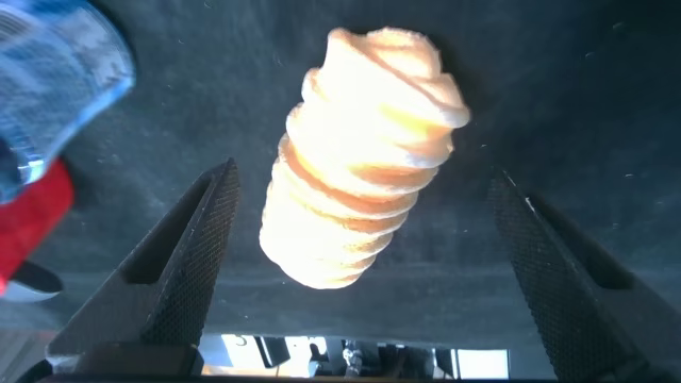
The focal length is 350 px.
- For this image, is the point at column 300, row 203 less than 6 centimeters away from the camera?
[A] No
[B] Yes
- [A]
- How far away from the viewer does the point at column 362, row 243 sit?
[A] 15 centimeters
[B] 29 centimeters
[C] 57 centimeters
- [A]
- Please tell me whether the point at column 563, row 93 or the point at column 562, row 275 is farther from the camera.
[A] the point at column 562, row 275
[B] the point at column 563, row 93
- [B]
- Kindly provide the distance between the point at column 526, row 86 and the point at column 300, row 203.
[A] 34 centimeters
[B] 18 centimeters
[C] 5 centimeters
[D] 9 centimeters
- [D]
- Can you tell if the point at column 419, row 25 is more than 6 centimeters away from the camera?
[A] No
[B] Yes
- [B]
